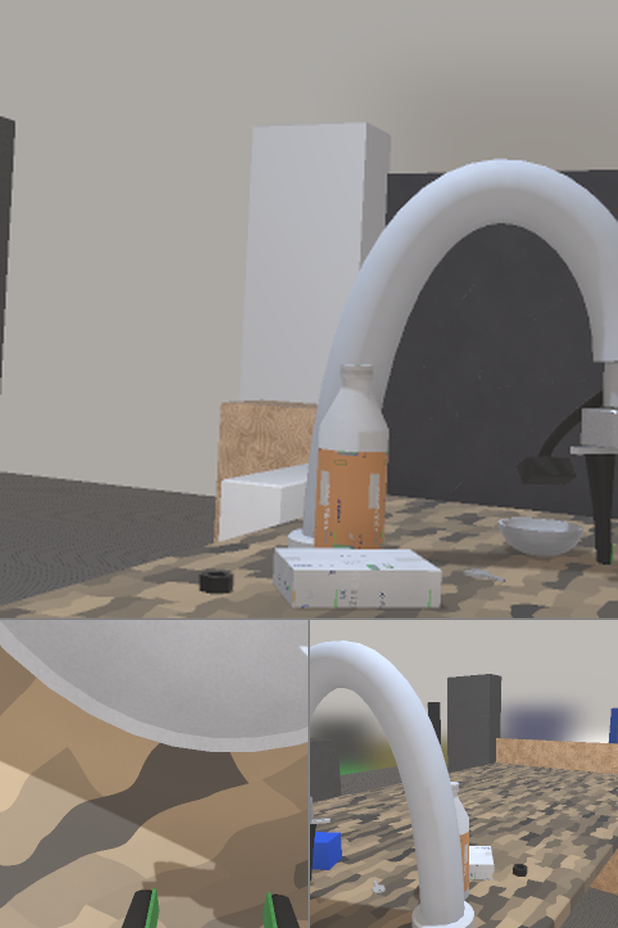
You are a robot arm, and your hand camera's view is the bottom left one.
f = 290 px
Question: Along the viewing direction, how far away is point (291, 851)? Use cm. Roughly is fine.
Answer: 11 cm

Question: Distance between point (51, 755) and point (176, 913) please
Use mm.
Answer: 97 mm

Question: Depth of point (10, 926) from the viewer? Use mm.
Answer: 169 mm

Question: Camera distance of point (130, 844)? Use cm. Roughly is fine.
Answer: 12 cm

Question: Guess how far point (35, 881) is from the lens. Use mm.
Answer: 141 mm

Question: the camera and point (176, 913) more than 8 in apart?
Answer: No

